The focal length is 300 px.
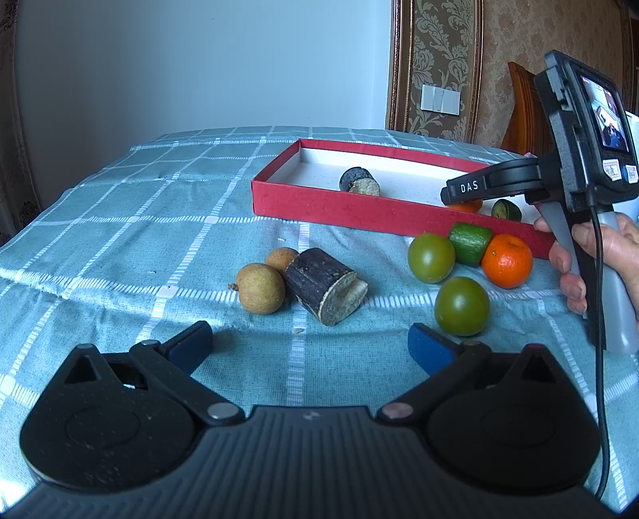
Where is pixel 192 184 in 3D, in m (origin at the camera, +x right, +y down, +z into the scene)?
(-0.148, -0.085, 0.344)

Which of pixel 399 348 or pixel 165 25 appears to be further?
pixel 165 25

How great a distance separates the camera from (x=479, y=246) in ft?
0.666

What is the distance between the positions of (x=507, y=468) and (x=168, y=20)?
1.020 metres

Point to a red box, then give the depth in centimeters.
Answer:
(320,207), 25.4 centimeters

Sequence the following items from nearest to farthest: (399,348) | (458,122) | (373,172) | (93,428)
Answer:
(93,428) → (399,348) → (373,172) → (458,122)

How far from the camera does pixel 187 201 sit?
12.14 inches

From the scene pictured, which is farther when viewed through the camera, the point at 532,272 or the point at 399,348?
the point at 532,272

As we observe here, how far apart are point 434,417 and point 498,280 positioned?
17.8 centimetres

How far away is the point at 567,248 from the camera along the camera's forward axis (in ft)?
0.517

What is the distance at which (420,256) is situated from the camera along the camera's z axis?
0.191 metres

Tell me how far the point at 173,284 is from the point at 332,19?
3.031 feet

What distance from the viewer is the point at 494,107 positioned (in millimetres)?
992

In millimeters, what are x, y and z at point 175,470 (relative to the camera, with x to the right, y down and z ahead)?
(-25, 39, 39)

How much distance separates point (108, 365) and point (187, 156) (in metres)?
0.460

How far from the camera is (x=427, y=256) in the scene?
188 mm

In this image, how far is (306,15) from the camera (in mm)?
692

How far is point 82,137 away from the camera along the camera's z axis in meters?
0.685
